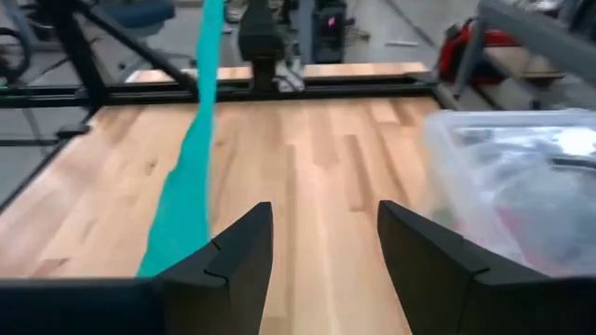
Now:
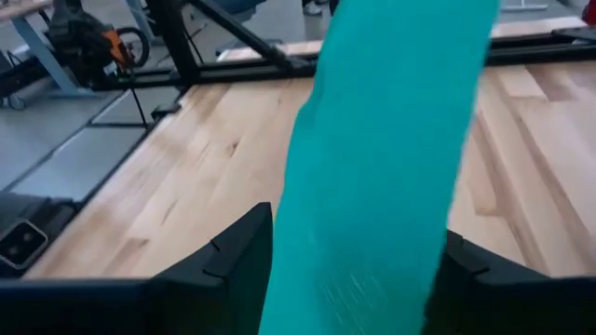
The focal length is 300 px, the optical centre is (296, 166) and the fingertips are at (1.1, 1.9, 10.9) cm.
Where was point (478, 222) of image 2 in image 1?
[349, 217]
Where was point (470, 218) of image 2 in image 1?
[344, 214]
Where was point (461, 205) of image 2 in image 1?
[338, 204]
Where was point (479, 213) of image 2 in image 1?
[350, 210]
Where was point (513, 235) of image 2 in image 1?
[373, 226]
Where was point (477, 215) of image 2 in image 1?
[348, 211]
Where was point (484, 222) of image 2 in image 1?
[353, 217]
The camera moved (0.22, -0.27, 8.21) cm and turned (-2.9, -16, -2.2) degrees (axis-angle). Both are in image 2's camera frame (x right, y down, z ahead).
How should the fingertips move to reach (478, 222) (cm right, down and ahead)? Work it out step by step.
Match in image 1: (349, 217)
Lens distortion: small
With the camera's turn undone = (349, 217) rotated by (2.9, 16, 2.2) degrees = (440, 209)
Disparity in x = 440 − 478 = -38 px
Pixels from centre = 440 − 296 = 144 px
Depth = (focal length × move right − pixels from centre × move ahead) ÷ disparity = (300 × 0.22 − 144 × 8.21) ÷ (-38) = (66 − 1182.24) ÷ (-38) = -1116.24 ÷ (-38) = 29.4 cm
Right of the camera ≈ 18.0 cm
Down from the camera ≈ 5.6 cm
From the fingertips = (right, down, depth) − fingertips = (18.0, 5.6, 29.4) − (1.1, 1.9, 10.9) = (16.9, 3.7, 18.5) cm
Is that point where the fingertips would close? no
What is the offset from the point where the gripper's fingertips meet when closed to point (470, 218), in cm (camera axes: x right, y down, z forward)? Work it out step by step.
Match in image 1: (344, 214)
Lens distortion: small
With the camera's turn undone = (344, 214) rotated by (2.9, 16, 2.2) degrees = (434, 206)
Disparity in x = 434 − 470 = -36 px
Pixels from centre = 434 − 296 = 138 px
Depth = (focal length × move right − pixels from centre × move ahead) ÷ disparity = (300 × 0.22 − 138 × 8.21) ÷ (-36) = (66 − 1132.98) ÷ (-36) = -1066.98 ÷ (-36) = 29.6 cm
Right of the camera ≈ 17.4 cm
Down from the camera ≈ 5.1 cm
From the fingertips = (right, down, depth) − fingertips = (17.4, 5.1, 29.6) − (1.1, 1.9, 10.9) = (16.3, 3.2, 18.7) cm
Is that point where the fingertips would close? no
